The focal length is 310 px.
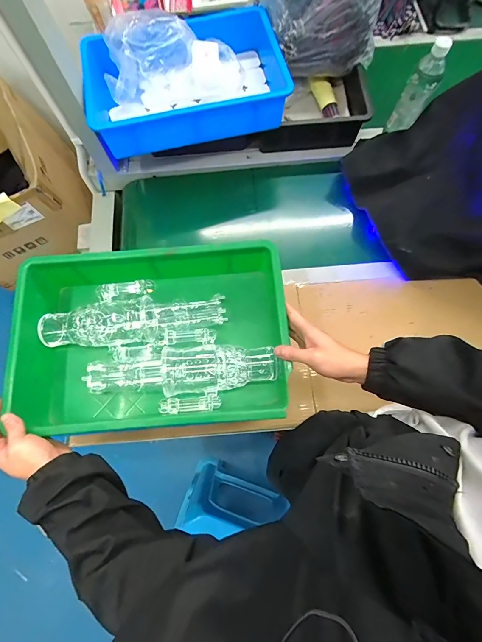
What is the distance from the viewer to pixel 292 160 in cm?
79.4

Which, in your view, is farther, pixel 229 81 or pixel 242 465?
pixel 242 465

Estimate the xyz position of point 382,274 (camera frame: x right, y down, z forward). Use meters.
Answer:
(0.323, -0.105, 0.698)

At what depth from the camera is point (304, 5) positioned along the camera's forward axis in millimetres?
614

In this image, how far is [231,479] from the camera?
1.109m

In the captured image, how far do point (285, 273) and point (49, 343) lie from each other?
0.477 meters

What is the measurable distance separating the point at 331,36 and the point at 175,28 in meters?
0.335

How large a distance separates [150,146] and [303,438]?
2.245ft

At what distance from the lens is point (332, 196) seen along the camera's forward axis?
77.4 centimetres

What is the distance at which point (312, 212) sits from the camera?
0.877 m

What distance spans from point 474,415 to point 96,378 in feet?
1.703

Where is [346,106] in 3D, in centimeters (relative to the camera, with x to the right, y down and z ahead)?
(27.7, -56.6, 80.9)

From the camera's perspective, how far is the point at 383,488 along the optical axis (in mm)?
186

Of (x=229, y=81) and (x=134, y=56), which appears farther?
(x=229, y=81)

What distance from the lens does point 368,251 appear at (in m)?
0.715

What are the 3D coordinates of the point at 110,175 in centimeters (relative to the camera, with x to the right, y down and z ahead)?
(-33.6, -37.6, 79.1)

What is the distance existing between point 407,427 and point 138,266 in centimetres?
46.5

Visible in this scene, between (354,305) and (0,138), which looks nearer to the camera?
(354,305)

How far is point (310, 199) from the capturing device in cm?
84.4

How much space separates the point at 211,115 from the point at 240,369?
20.68 inches

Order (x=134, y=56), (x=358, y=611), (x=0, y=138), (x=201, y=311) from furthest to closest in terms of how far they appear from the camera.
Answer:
1. (x=0, y=138)
2. (x=134, y=56)
3. (x=201, y=311)
4. (x=358, y=611)

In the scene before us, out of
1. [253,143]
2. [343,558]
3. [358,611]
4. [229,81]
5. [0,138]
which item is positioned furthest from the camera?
[0,138]

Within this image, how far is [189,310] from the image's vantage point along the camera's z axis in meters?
0.516
